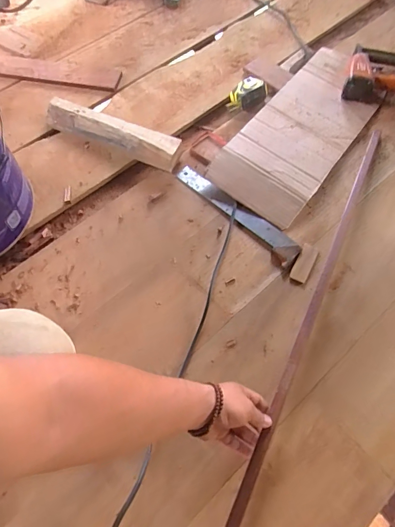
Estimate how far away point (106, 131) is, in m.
0.773
